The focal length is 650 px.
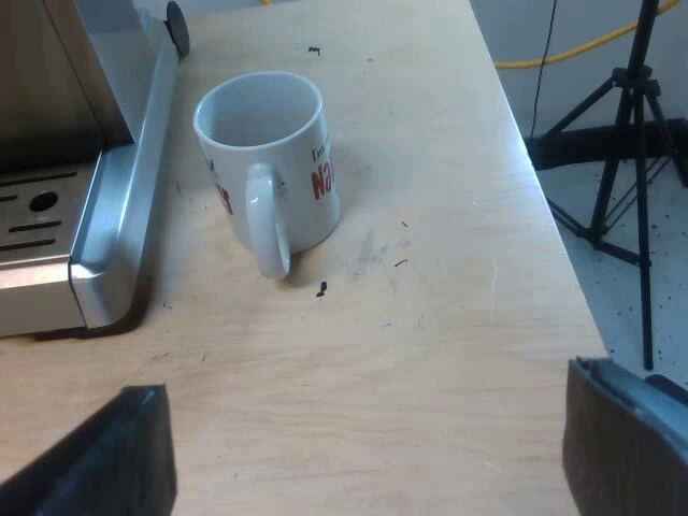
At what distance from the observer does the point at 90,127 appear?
459 mm

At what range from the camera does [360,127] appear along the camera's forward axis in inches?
21.43

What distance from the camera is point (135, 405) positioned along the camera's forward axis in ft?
0.310

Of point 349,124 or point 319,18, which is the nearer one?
point 349,124

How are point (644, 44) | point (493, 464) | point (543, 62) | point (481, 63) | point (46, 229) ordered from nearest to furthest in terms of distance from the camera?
1. point (493, 464)
2. point (46, 229)
3. point (481, 63)
4. point (644, 44)
5. point (543, 62)

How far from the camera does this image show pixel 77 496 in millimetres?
77

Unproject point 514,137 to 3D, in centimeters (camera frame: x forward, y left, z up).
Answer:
(51.7, -12.6, 10.4)

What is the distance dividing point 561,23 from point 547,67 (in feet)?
0.282

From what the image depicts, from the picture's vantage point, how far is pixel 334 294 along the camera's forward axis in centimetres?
43.0

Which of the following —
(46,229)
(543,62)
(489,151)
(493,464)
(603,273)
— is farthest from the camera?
(603,273)

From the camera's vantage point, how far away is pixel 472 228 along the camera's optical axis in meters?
0.457

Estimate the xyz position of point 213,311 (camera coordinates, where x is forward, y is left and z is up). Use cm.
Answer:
(43.0, 9.2, -2.7)

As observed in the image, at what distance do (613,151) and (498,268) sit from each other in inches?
36.35

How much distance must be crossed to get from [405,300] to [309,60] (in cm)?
30.2

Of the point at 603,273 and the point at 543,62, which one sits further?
the point at 603,273

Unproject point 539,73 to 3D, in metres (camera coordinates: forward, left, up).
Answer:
(1.188, -0.333, 0.353)

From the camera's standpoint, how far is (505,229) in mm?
454

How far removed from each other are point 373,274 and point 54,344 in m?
0.211

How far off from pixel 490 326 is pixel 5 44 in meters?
0.347

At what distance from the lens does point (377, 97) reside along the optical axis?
0.570 m

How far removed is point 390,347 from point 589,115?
3.959ft

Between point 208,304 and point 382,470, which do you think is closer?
point 382,470

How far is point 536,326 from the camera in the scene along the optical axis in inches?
15.65
